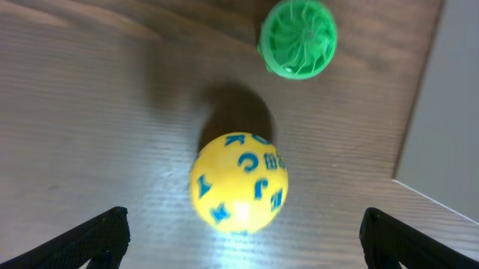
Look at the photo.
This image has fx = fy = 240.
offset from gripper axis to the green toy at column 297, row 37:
Right by 0.037 m / up by 0.060 m
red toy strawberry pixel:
No red toy strawberry in this image
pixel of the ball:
column 239, row 192
